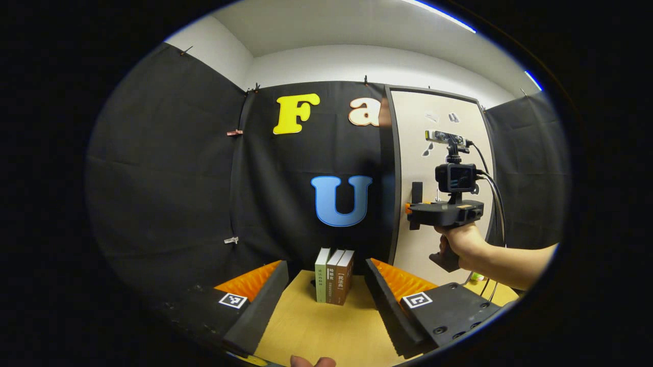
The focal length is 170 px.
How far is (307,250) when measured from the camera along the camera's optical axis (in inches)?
34.78

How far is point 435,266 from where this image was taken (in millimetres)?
388

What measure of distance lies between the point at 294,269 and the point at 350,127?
1.041m

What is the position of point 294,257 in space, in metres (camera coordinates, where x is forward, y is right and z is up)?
(0.894, -0.181, -0.492)

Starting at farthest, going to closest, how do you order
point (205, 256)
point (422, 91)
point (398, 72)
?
point (398, 72) → point (205, 256) → point (422, 91)

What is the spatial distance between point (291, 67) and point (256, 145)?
2.678ft

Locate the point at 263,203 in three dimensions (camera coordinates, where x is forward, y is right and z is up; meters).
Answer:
(0.871, -0.344, -0.108)

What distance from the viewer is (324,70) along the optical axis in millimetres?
912

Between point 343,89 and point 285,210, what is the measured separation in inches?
36.36

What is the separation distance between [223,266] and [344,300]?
0.665 metres

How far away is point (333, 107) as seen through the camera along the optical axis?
879 mm

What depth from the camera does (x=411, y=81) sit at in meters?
0.826

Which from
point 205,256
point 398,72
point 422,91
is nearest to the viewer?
point 422,91

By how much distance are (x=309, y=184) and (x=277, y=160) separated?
9.57 inches

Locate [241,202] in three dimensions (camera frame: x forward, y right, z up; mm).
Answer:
(844, -477, -102)

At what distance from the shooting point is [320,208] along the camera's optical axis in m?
0.872

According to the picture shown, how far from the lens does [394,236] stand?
41.8 centimetres

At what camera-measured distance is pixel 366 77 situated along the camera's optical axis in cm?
87.5

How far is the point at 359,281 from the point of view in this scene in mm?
718

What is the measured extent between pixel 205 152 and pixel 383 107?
831 millimetres

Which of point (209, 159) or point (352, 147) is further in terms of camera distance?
point (352, 147)
